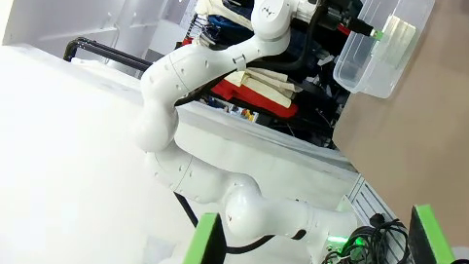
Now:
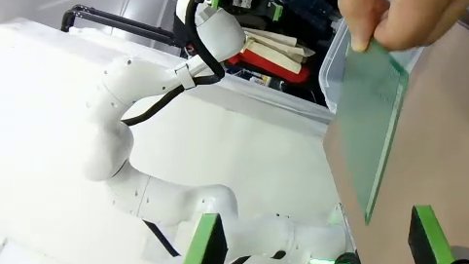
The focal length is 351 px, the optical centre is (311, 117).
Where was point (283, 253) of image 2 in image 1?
[303, 232]
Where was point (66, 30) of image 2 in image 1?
[69, 60]
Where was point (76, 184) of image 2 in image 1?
[69, 212]
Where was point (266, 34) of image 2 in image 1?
[259, 70]
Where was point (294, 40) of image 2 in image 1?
[285, 76]
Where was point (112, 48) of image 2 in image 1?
[113, 80]
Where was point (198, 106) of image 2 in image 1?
[200, 135]
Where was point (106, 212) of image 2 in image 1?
[98, 242]
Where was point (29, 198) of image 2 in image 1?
[18, 225]
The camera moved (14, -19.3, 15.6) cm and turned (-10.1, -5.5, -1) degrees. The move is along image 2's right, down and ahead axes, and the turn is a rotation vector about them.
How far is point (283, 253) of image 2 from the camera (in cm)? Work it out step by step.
Same point in image 1: (303, 232)
Lens distortion: too large to triangulate
Depth ≈ 85.5 cm
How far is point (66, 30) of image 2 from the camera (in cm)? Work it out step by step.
Same point in image 1: (69, 60)
Lens distortion: too large to triangulate
Depth ≈ 173.0 cm
